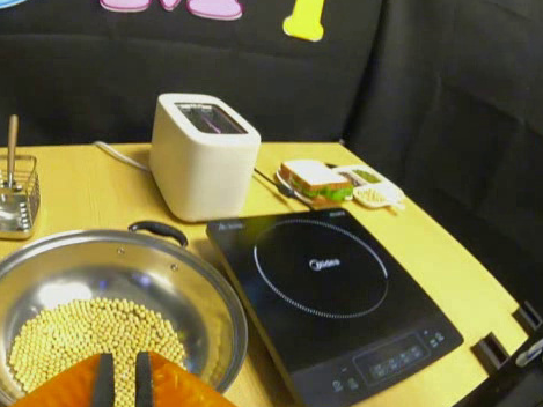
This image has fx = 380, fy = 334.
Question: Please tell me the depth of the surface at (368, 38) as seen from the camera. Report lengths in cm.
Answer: 110.3 centimeters

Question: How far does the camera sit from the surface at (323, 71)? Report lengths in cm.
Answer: 108.3 centimeters

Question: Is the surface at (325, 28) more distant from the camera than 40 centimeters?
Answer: yes

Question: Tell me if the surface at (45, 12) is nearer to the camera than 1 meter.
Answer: yes

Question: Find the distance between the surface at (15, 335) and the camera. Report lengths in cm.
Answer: 30.3 centimeters

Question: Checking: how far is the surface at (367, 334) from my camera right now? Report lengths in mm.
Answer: 397 millimeters

